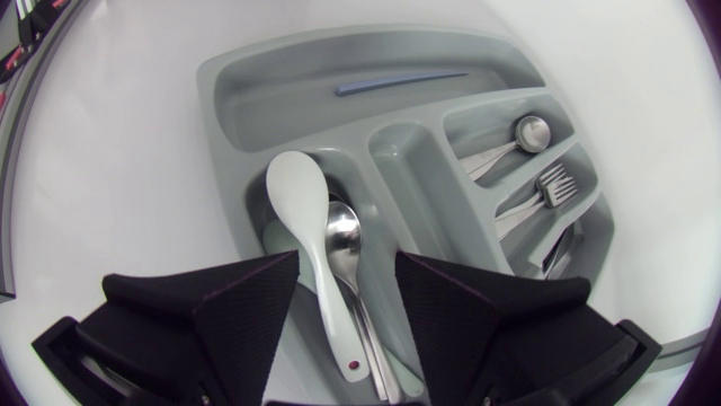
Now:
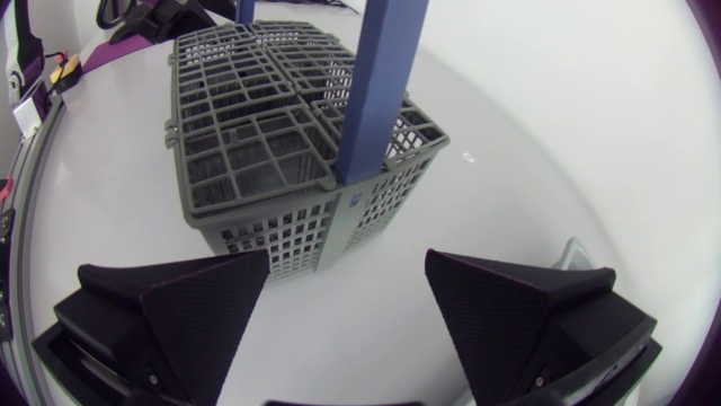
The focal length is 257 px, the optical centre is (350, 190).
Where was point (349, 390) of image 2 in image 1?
[270, 38]
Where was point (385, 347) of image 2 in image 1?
[310, 27]
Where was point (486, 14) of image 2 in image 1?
out of view
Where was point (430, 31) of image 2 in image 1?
out of view
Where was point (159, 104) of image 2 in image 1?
out of view
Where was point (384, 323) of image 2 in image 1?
[315, 18]
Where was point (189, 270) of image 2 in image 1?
on the gripper
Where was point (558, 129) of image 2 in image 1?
[533, 20]
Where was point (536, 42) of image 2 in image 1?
out of view
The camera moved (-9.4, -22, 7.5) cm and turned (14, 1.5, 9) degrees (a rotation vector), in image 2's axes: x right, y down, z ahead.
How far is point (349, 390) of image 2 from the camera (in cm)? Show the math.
Match in image 1: (270, 38)
Lens distortion: too large to triangulate
Depth ≈ 14.6 cm
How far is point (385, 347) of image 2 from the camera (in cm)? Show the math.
Match in image 1: (310, 27)
Lens distortion: too large to triangulate
Depth ≈ 17.2 cm
